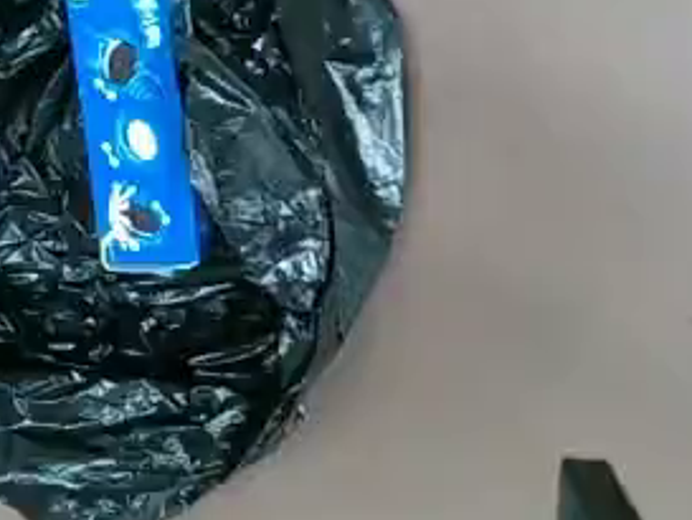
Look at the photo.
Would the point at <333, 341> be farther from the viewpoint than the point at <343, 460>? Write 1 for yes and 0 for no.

0

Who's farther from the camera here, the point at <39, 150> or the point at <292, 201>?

point at <39, 150>

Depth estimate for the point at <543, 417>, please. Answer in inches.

25

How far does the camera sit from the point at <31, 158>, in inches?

22

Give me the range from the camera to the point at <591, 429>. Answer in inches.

25

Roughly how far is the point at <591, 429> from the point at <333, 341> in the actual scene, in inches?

7

